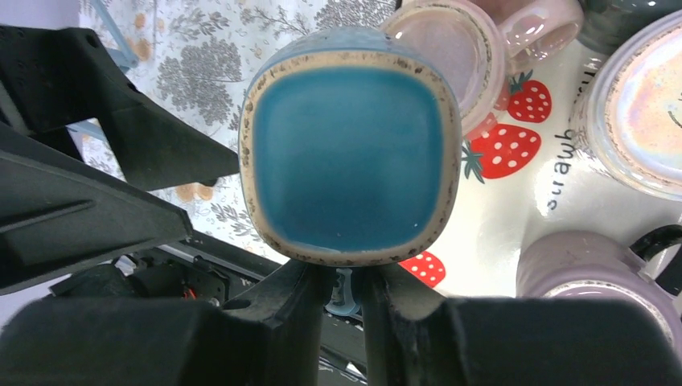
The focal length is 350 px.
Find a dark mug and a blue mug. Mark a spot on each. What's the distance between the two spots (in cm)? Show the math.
Dark mug: pixel (617, 18), depth ≈ 19.3 cm
Blue mug: pixel (351, 129), depth ≈ 7.3 cm
Offset across the image ≈ 17.4 cm
Depth offset = 19.3 - 7.3 = 12.0 cm
Total distance = √(offset across the image² + depth offset²) = √(17.4² + 12.0²) = 21.1 cm
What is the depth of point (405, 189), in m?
0.077
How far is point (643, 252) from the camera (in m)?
0.245
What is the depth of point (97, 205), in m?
0.132
